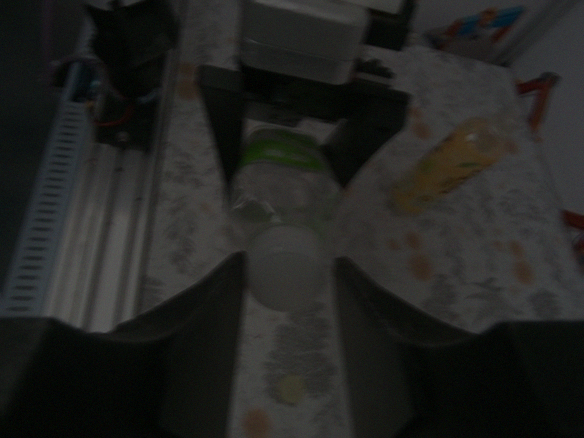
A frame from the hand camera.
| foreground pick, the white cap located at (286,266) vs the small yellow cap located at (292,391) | the white cap |
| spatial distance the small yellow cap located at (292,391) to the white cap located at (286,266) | 32.6 cm |
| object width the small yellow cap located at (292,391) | 3.0 cm |
